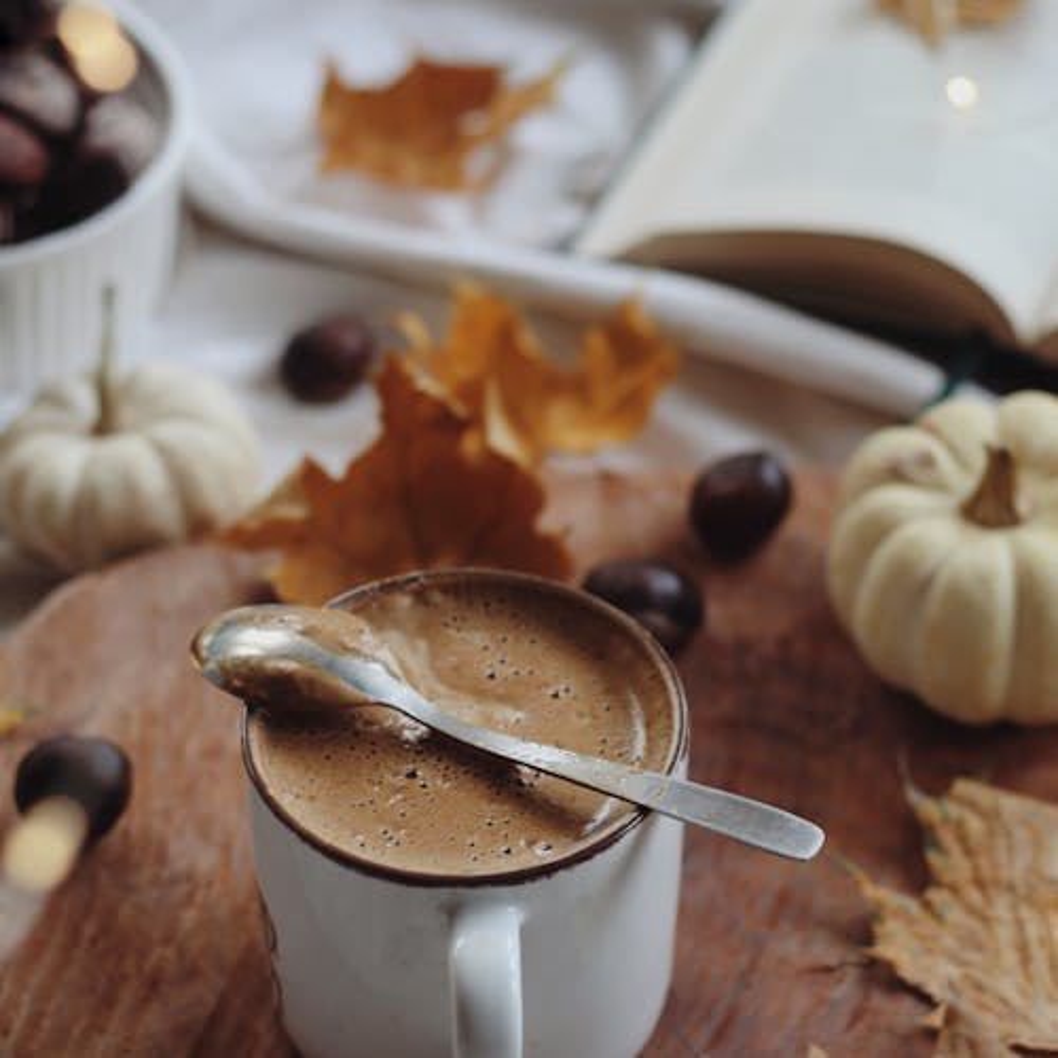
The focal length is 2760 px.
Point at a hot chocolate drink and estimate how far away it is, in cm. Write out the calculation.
Pixel: (487, 686)
Opposite edges: (271, 805), (665, 661)
Size in the image = √((665 - 271)² + (805 - 661)²) = 419 px
Actual size ≈ 8.0 cm
Distance from the camera = focal length × actual size / size in the image = 2760 × 8.0 / 419 = 52.7 cm
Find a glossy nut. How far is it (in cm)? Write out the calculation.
Pixel: (650, 597)
Opposite edges: (595, 566), (701, 625)
Size in the image = √((701 - 595)² + (625 - 566)²) = 121 px
Actual size ≈ 2.8 cm
Distance from the camera = focal length × actual size / size in the image = 2760 × 2.8 / 121 = 63.9 cm
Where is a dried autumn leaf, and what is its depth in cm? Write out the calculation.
Pixel: (407, 502)
Opposite edges: (225, 536), (538, 481)
Size in the image = √((538 - 225)² + (536 - 481)²) = 318 px
Actual size ≈ 7.4 cm
Distance from the camera = focal length × actual size / size in the image = 2760 × 7.4 / 318 = 64.2 cm
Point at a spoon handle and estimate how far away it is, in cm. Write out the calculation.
Pixel: (610, 773)
Opposite edges: (335, 667), (822, 845)
Size in the image = √((822 - 335)² + (845 - 667)²) = 519 px
Actual size ≈ 9.4 cm
Distance from the camera = focal length × actual size / size in the image = 2760 × 9.4 / 519 = 50.0 cm
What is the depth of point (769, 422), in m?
0.78
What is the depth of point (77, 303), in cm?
74.9
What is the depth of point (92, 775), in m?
0.59
